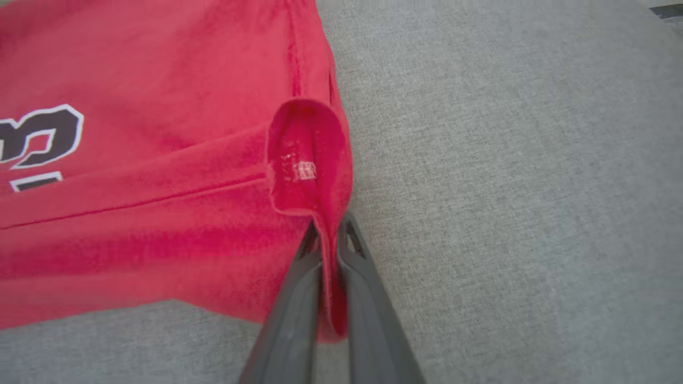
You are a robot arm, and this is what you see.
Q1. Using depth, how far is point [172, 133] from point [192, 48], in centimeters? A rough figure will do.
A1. About 6 cm

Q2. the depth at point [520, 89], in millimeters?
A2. About 136 mm

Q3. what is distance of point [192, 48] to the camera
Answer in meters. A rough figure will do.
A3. About 0.15 m

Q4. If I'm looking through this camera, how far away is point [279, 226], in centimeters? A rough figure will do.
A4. About 11 cm

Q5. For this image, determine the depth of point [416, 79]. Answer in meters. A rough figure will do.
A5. About 0.14 m

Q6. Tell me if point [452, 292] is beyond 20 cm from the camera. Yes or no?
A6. No

